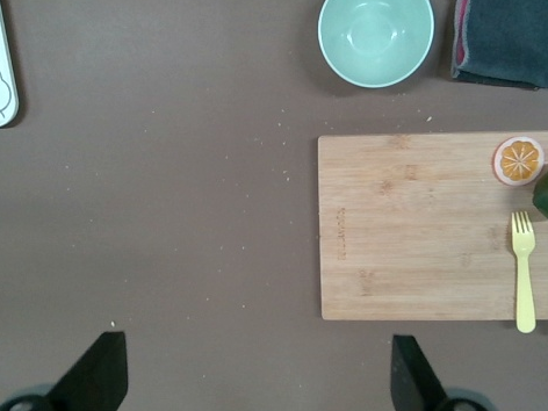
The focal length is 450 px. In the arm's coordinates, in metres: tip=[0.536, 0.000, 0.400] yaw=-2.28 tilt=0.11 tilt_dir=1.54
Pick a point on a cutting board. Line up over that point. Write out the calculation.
Cutting board: at (415, 208)
Spot straight below the gripper: (308, 170)
Error right in the picture ≈ 0.129 m
Error up in the picture ≈ -0.043 m
Picture right, in the arm's axes = (cos(yaw), sin(yaw)) = (cos(-2.28), sin(-2.28)) = (-0.651, -0.759)
Picture up, in the arm's axes = (-sin(yaw), cos(yaw)) = (0.759, -0.651)
Move = error right × picture right + error up × picture up = 0.129 × (-0.651, -0.759) + (-0.043) × (0.759, -0.651) = (-0.117, -0.070) m
Target = tip + move = (0.536, 0.000) + (-0.117, -0.070) = (0.419, -0.070) m
Distance to move = √((-0.117)² + (-0.070)²) = 0.136 m
Lined up before the move (within 0.02 m)? 0.136 ≥ 0.02, so no
